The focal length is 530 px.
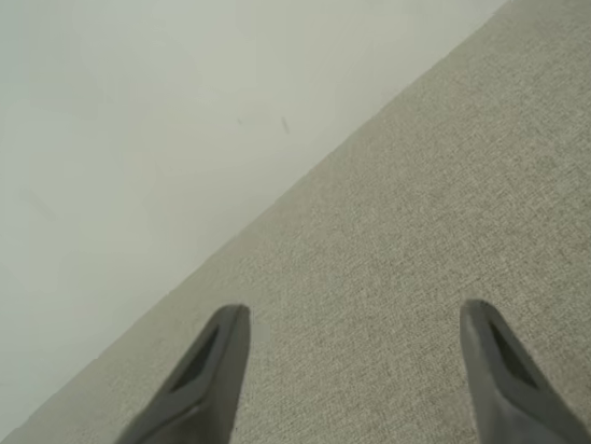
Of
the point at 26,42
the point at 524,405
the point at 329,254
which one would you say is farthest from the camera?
the point at 26,42

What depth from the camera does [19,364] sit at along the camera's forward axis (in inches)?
30.04

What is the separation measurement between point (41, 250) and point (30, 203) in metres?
0.06

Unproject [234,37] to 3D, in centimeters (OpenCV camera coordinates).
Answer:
(-5.7, -17.8, 54.0)

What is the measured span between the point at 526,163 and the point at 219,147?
420 mm

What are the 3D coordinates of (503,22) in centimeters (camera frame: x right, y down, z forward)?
(13.8, -13.3, 34.5)

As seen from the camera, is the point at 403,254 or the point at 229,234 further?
the point at 229,234

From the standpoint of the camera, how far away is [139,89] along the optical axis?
0.57 metres

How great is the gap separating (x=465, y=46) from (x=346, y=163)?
0.377 ft

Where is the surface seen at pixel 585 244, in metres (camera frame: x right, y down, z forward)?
(0.102, 0.007, 0.175)

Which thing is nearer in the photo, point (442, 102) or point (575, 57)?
point (575, 57)

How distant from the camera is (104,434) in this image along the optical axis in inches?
14.04

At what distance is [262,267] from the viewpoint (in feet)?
1.15

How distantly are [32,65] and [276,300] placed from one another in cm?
40.3

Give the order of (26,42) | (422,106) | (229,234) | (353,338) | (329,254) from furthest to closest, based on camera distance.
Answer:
(229,234) → (26,42) → (422,106) → (329,254) → (353,338)

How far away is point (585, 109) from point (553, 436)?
19.0 centimetres

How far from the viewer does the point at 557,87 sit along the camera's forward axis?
24.2 cm

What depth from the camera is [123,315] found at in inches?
28.19

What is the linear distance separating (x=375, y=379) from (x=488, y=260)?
0.07m

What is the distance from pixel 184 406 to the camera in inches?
3.27

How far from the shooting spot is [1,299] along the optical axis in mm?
707

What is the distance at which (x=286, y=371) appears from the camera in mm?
252

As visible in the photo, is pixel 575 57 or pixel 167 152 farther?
pixel 167 152
